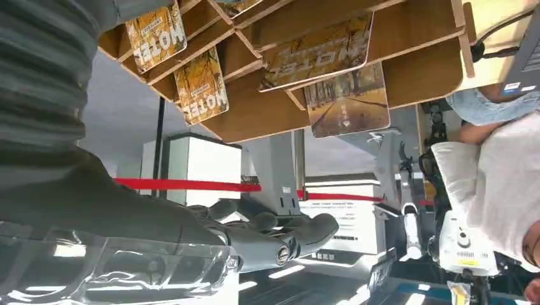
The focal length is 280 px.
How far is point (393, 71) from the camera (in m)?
0.17
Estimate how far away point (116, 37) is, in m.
0.21
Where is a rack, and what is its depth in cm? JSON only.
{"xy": [255, 114], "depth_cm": 23.8}
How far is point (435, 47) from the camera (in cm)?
15.6
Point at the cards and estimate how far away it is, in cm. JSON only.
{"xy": [327, 51], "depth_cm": 13.0}
